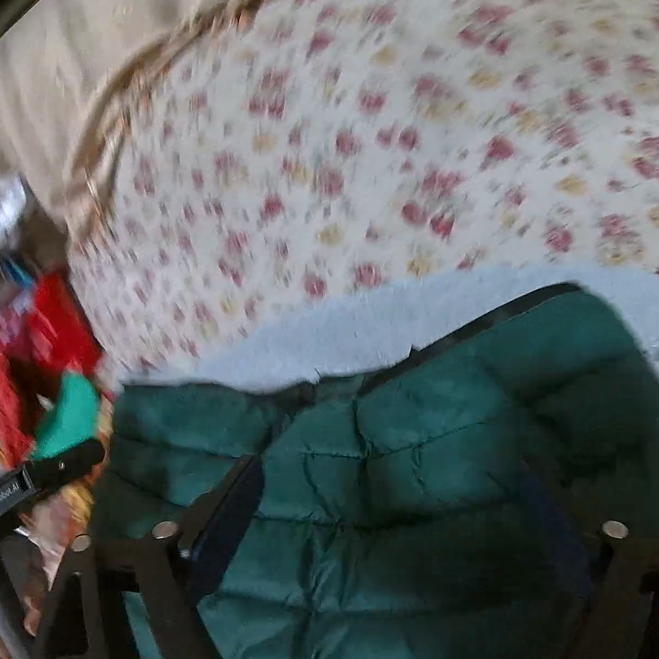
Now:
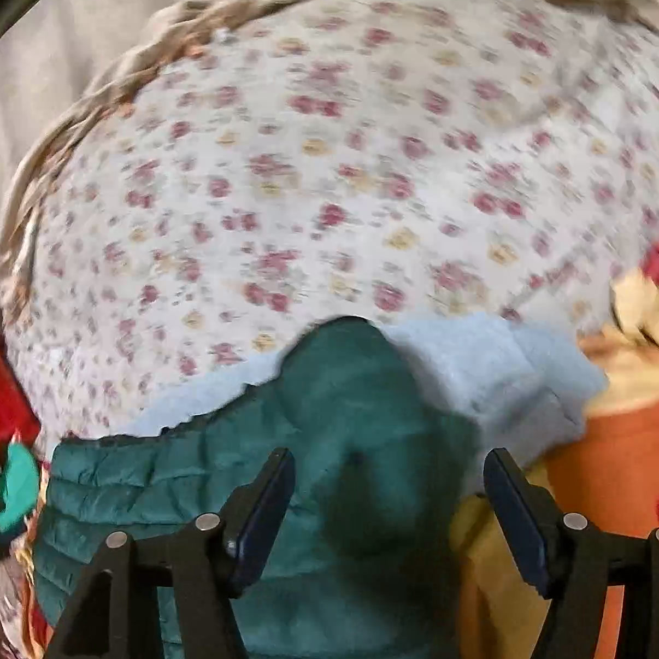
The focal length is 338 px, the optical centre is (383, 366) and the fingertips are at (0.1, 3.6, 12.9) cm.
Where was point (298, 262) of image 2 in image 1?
[464, 189]
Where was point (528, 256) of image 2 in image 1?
out of view
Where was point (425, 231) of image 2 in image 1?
[591, 181]
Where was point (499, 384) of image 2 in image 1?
out of view
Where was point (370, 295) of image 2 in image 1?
[540, 233]
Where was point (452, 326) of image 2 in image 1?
[616, 275]
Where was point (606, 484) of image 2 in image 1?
out of view
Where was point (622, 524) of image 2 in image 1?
out of view
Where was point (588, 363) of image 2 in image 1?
out of view
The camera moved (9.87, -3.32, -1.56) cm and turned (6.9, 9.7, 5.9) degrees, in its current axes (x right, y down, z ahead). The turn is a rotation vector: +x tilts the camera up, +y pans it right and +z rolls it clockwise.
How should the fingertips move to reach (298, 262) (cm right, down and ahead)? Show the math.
In image 1: (464, 189)
Lens distortion: too large to triangulate
Depth ≈ 33.1 cm
Right of the camera ≈ -8.8 cm
Down from the camera ≈ -10.8 cm
Offset = (right, down, depth) - fingertips = (-8.8, -10.8, 33.1) - (0.1, 3.6, 12.9) = (-8.9, -14.4, 20.2) cm
Between the fingers? no
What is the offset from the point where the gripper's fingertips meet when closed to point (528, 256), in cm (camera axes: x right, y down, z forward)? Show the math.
In image 1: out of view, so can't triangulate
Depth ≈ 30.0 cm
Right of the camera ≈ 14.3 cm
Down from the camera ≈ -10.9 cm
Offset = (right, down, depth) - fingertips = (14.3, -10.9, 30.0) - (0.1, 3.6, 12.9) = (14.2, -14.5, 17.1) cm
Between the fingers? no
